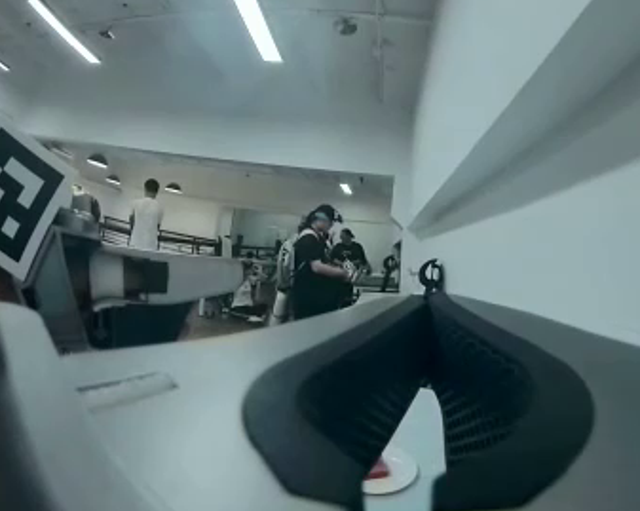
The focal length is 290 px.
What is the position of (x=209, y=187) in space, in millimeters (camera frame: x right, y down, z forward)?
(-2094, -1163, 5533)

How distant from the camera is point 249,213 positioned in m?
5.39

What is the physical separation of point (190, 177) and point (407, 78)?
461.7cm

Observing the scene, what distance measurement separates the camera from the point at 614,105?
261 mm

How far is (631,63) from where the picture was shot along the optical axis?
0.619 ft

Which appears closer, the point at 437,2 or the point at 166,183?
the point at 437,2

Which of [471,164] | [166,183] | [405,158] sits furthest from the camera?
[166,183]

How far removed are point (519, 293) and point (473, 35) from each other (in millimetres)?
828

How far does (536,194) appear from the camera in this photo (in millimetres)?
579

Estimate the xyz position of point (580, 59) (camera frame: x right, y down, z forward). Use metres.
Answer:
(0.367, -0.272, 0.232)

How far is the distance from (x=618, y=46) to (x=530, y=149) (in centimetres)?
42.7

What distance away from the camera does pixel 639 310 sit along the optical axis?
0.27m

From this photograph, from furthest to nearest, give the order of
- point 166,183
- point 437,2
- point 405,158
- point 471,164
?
point 166,183
point 405,158
point 437,2
point 471,164

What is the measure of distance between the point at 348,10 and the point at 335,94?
55.74 inches

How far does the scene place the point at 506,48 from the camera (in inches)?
15.59

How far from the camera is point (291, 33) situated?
7.622ft

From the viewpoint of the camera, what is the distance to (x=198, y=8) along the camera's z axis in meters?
2.22

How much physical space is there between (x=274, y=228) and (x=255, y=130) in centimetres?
191.9

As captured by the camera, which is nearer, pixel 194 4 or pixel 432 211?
pixel 432 211

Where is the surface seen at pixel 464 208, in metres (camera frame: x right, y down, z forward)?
(0.681, -0.204, 1.258)

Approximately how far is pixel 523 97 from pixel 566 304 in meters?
0.45

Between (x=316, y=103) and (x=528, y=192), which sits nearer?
(x=528, y=192)

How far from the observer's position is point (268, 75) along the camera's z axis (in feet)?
10.34
